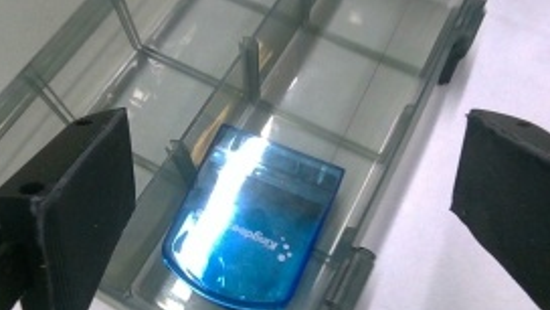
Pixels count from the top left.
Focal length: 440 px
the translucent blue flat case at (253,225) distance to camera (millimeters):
158
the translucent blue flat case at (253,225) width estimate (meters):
0.050
